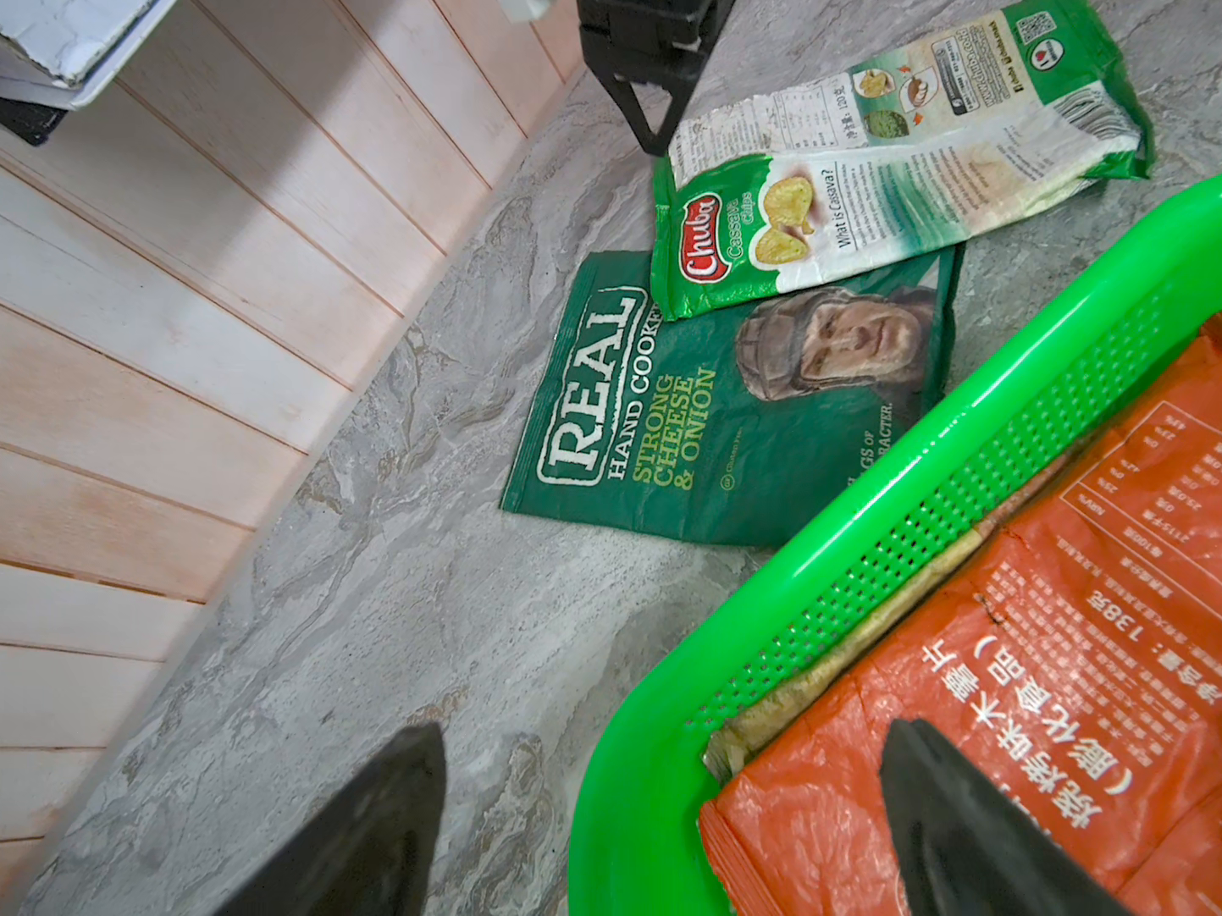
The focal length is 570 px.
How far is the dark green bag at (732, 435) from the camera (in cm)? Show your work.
Real size: about 13.9 cm
Edge pixels: (730, 307), (735, 544)
Apparent size = sqrt((735 - 730)^2 + (544 - 307)^2) = 237 px
Distance from the camera = focal length * real size / apparent size = 570 * 13.9 / 237 = 33.4 cm
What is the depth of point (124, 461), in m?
0.39
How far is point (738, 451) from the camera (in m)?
0.32
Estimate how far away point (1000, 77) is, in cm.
37.0
